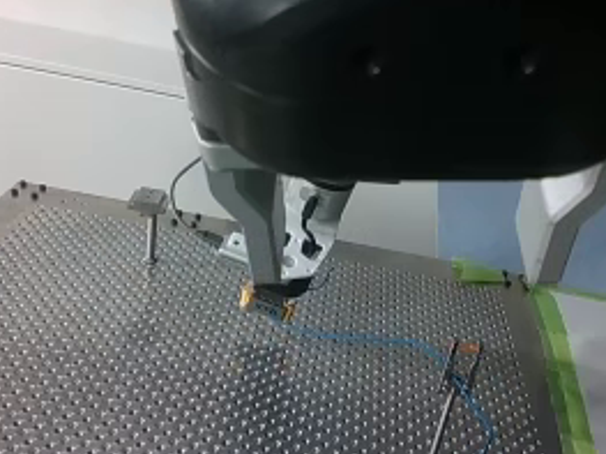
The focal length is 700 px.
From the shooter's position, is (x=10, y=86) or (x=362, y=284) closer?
(x=362, y=284)

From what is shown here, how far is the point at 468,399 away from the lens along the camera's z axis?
2.679 ft

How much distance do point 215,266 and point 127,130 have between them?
0.668 m

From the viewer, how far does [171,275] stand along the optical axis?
38.09 inches

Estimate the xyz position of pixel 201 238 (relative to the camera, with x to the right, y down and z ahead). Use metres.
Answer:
(-0.152, 0.017, 1.066)

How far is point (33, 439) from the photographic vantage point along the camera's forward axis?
2.259 feet

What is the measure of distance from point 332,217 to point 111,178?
40.76 inches

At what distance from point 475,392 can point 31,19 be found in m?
1.424

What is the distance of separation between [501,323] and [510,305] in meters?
0.061

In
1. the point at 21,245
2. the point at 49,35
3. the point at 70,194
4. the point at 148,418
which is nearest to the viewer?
the point at 148,418

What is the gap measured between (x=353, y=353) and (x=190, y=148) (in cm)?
82.7

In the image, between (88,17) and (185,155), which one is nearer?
(185,155)

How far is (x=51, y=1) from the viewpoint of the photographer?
171.1 cm

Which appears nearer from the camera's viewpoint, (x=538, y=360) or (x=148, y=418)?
(x=148, y=418)

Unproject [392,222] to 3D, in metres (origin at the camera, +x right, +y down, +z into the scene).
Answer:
(0.206, -0.011, 1.591)

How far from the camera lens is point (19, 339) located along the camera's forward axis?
0.810 metres

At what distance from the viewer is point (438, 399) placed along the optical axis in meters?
0.818

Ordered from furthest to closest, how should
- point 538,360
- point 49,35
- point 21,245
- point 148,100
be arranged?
1. point 49,35
2. point 148,100
3. point 21,245
4. point 538,360

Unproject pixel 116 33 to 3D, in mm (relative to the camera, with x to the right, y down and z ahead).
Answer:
(-447, -466, 1730)

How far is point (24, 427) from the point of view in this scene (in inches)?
27.50

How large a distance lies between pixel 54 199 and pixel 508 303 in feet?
2.319

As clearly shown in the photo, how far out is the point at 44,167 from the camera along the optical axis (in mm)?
1624

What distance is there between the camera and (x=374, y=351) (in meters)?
0.883
